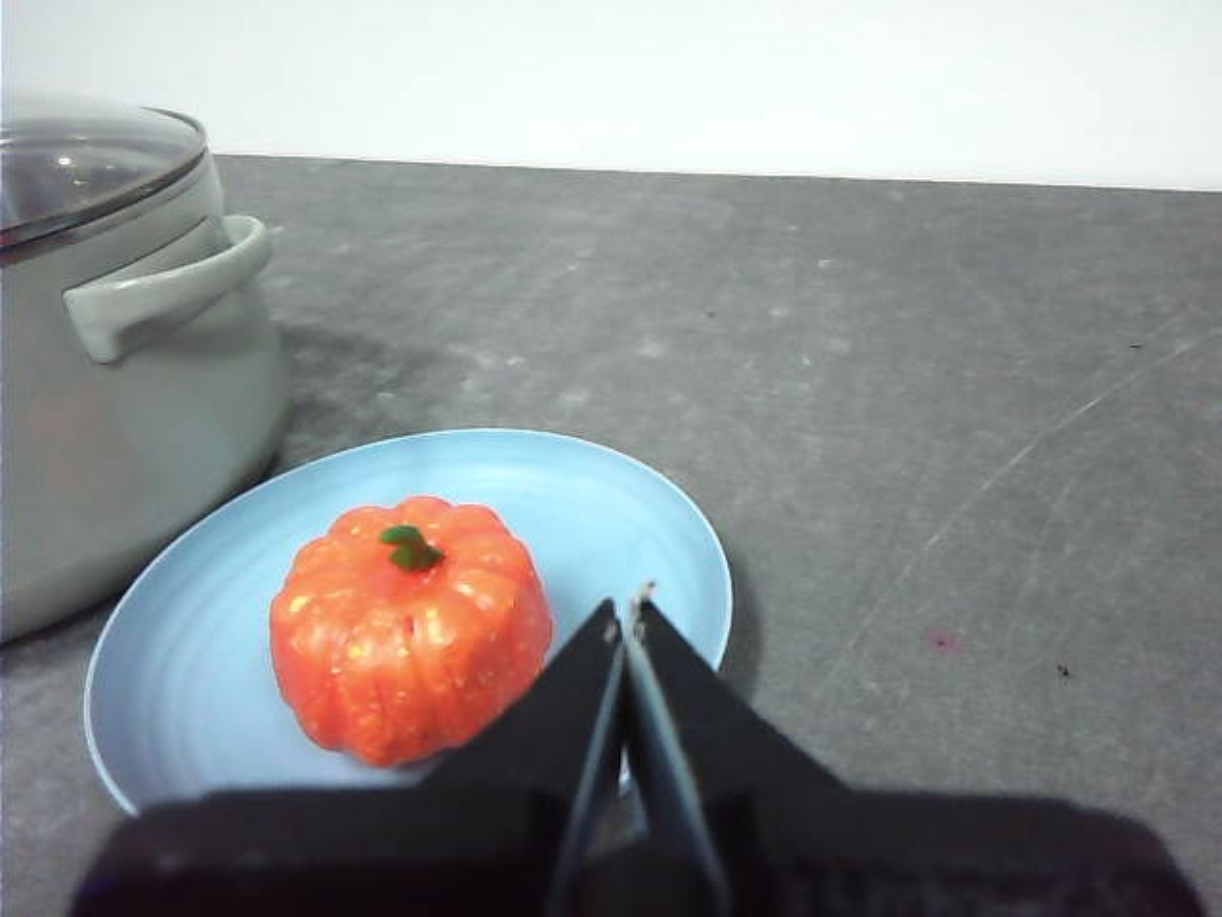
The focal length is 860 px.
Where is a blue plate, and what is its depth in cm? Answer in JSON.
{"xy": [592, 497], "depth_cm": 34.1}
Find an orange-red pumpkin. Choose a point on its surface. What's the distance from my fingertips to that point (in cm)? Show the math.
Where the fingertips would meet: pixel (625, 622), depth ≈ 13.4 cm
Orange-red pumpkin: pixel (409, 629), depth ≈ 22.6 cm
Forward = object depth - fingertip depth = 22.6 - 13.4 = 9.2 cm
Right of the fingertips ≈ -5.7 cm
Down from the fingertips ≈ 1.9 cm
Total distance = √(forward² + right² + down²) = √(9.2² + (-5.7)² + 1.9²) = 11.0 cm
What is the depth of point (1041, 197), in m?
0.648
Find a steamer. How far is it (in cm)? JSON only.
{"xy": [113, 459], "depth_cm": 28.3}
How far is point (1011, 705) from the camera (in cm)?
26.4
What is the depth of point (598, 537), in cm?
32.8
